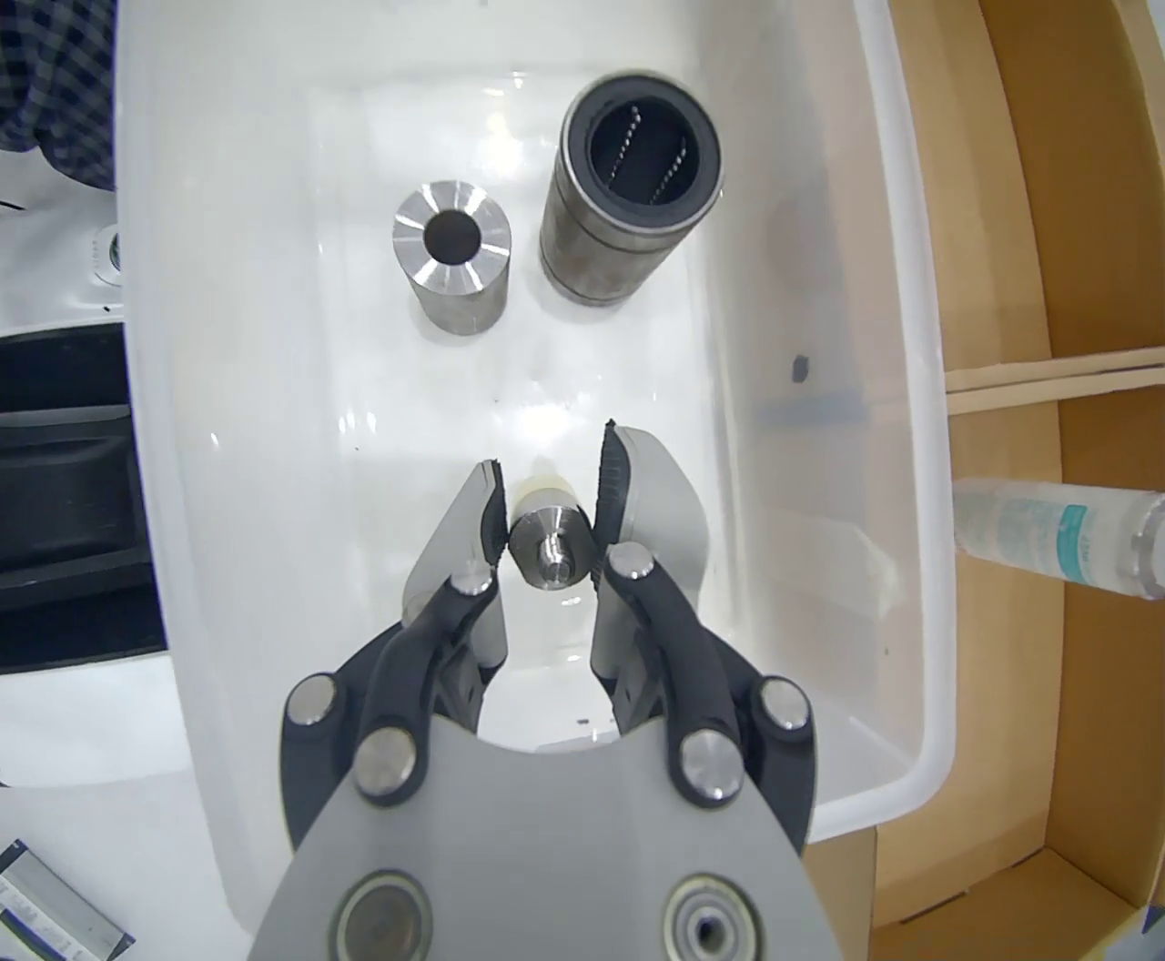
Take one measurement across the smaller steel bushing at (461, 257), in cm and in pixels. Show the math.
True size ≈ 3.5 cm
Edge pixels: (397, 257), (509, 257)
Size in the image = 509 - 397 = 112 px
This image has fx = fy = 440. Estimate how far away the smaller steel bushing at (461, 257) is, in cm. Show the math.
Depth = focal length × true size / size in the image = 440 × 3.5 / 112 = 13.8 cm
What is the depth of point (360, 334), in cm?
18.1
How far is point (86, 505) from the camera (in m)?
0.429
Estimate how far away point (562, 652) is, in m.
0.201
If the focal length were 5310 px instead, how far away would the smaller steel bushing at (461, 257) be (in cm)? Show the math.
Depth = focal length × true size / size in the image = 5310 × 3.5 / 112 = 165.9 cm
